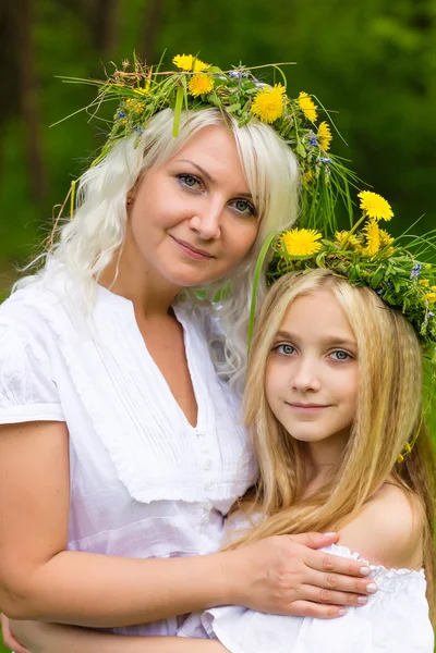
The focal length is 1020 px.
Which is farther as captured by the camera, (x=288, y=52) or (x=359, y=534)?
(x=288, y=52)

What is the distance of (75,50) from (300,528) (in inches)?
535

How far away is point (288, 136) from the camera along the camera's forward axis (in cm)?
312

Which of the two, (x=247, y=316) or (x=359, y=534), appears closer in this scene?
(x=359, y=534)

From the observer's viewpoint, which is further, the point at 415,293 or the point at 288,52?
the point at 288,52

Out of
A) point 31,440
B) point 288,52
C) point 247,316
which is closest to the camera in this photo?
point 31,440

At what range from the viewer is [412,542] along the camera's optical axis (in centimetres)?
275

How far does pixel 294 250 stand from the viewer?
9.81ft

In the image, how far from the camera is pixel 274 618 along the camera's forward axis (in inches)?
107

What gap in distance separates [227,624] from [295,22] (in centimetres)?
1320

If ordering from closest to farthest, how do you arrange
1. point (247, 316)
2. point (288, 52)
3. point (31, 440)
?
point (31, 440) < point (247, 316) < point (288, 52)

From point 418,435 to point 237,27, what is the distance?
1265 cm

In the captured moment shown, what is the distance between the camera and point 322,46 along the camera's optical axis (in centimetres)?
1434

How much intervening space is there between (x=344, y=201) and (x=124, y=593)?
1.39 meters

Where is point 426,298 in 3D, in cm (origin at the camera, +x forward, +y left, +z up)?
(286, -59, 8)

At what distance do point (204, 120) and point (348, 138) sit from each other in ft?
38.1

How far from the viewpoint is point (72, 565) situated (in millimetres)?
2686

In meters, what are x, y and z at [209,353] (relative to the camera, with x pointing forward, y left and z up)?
(3.39, 0.03, -0.09)

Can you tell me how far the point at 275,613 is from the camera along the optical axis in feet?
8.91

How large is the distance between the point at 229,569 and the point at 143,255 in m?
0.97

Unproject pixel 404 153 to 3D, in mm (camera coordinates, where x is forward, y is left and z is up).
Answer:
(14227, -2619, 2421)

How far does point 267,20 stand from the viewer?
15039mm

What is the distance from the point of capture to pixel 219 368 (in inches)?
131
